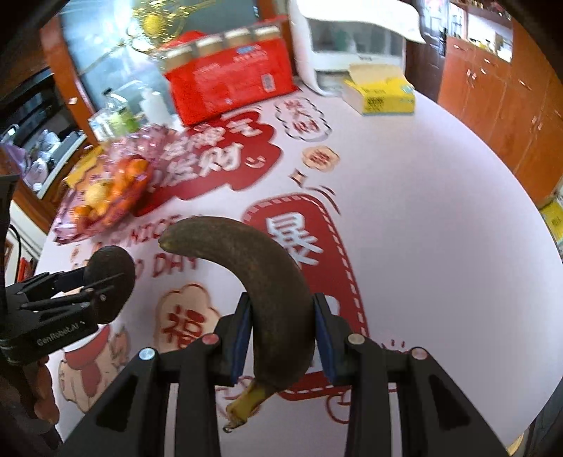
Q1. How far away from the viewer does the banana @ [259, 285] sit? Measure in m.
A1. 0.104

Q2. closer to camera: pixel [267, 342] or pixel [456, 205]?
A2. pixel [267, 342]

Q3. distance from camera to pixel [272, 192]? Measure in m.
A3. 0.255

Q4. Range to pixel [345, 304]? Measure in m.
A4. 0.174

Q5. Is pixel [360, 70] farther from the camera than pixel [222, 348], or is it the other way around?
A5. pixel [360, 70]

